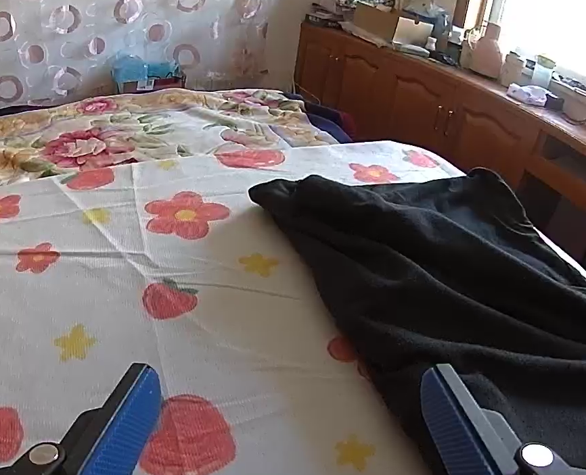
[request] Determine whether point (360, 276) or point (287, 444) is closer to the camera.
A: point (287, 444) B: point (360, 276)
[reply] A
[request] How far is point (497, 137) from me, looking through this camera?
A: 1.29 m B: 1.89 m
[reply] A
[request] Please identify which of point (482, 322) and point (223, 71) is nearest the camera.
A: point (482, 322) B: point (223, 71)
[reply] A
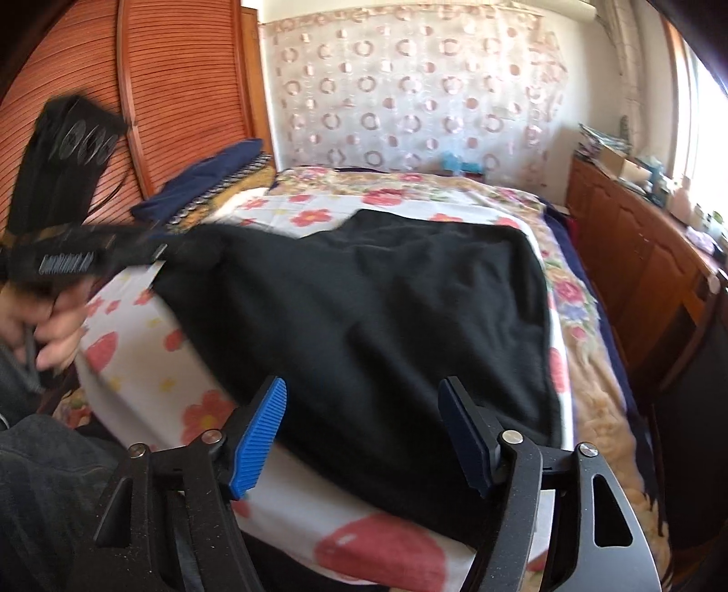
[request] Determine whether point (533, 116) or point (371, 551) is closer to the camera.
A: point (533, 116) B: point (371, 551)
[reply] B
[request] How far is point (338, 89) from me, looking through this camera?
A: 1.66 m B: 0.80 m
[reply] A
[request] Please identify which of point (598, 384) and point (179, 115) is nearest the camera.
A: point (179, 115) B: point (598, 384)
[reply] B
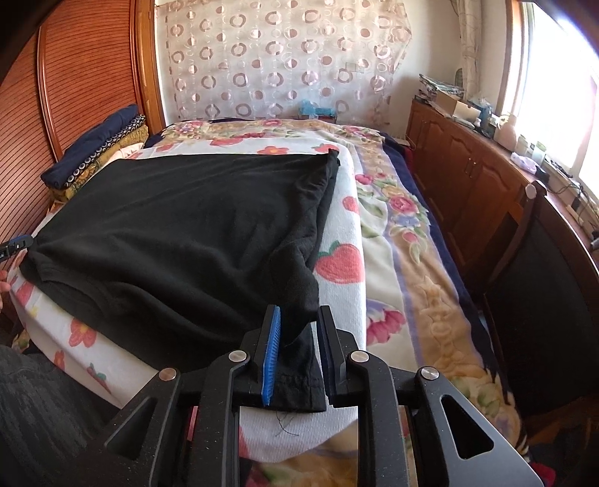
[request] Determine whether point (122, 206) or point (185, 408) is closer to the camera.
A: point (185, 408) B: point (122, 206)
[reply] A
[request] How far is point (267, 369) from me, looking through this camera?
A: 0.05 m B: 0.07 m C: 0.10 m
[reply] B
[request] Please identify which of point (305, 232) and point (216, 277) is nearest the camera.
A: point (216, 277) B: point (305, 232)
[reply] A
